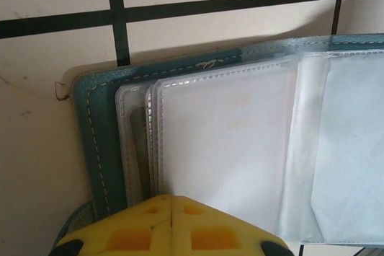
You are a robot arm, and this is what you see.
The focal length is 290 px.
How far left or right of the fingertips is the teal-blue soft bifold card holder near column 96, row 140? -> 0.8 inches left.
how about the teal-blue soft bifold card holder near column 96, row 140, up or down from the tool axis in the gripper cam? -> Go up.
